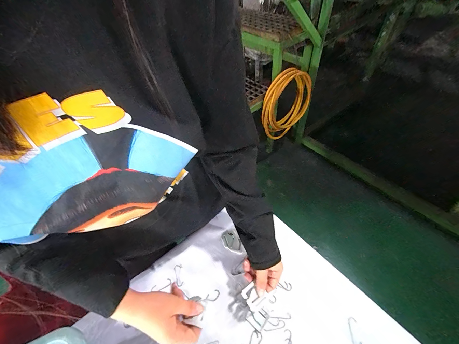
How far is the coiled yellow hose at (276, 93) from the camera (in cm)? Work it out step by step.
Edge pixels: (302, 70), (268, 137)
True size ≈ 42.7 cm
Size in the image = √((302 − 268)² + (137 − 70)²) = 75 px
Focal length ≈ 200 px
Distance = focal length × true size ÷ size in the image = 200 × 42.7 ÷ 75 = 113.9 cm
